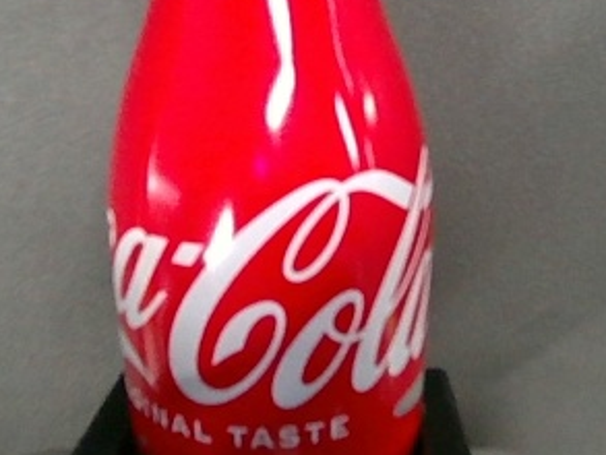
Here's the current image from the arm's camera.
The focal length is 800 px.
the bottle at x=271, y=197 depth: 10 centimeters
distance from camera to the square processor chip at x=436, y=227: not found
